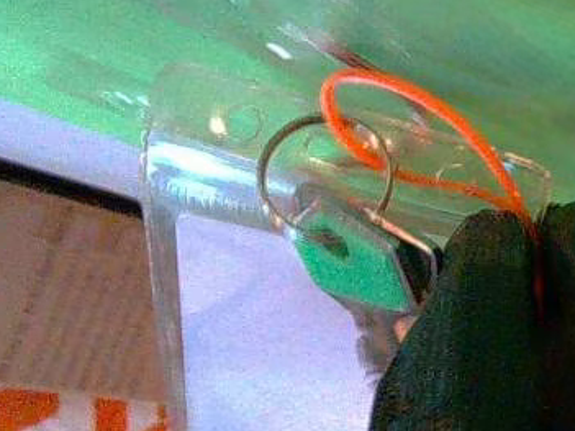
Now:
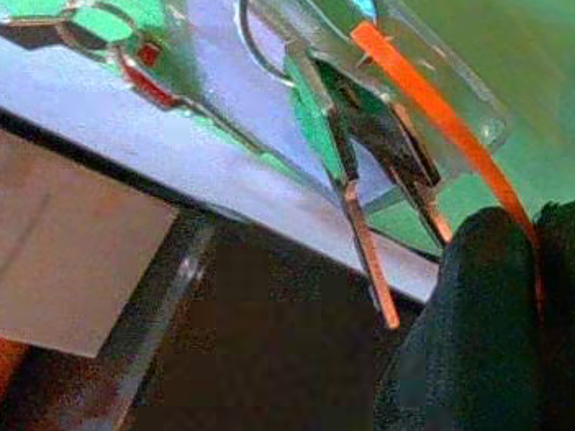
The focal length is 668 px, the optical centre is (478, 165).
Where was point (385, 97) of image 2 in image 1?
hidden
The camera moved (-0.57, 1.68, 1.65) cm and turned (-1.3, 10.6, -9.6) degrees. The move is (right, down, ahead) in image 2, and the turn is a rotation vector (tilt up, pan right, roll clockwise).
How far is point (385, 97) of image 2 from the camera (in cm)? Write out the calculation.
Match in image 1: hidden, so can't triangulate
Depth by eye ≈ 10.6 cm
